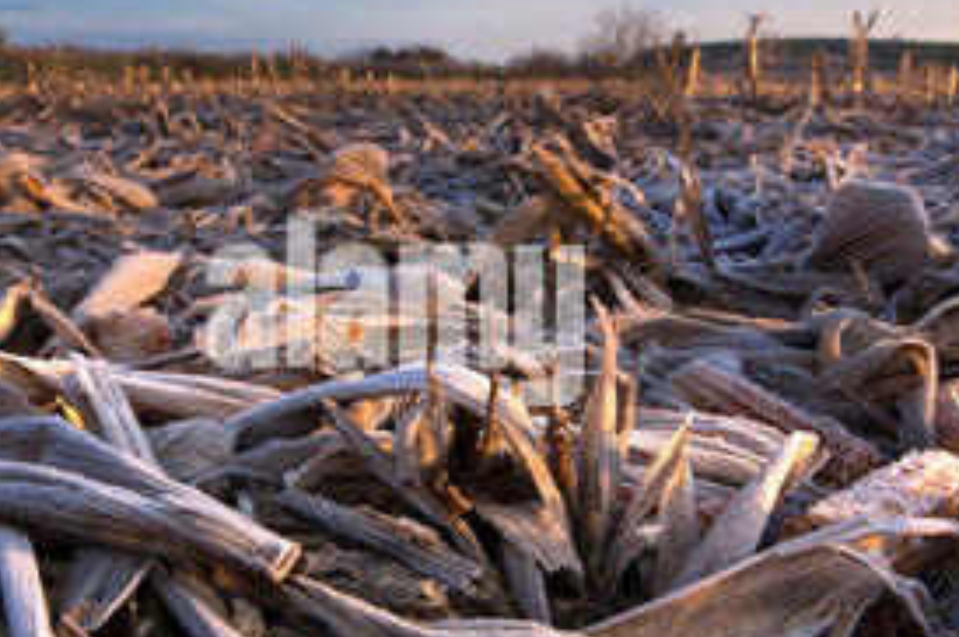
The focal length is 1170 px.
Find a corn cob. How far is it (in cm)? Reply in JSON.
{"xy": [775, 414], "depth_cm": 72.7}
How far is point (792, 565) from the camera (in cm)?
53.8
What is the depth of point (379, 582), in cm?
53.5
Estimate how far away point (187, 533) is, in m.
0.515
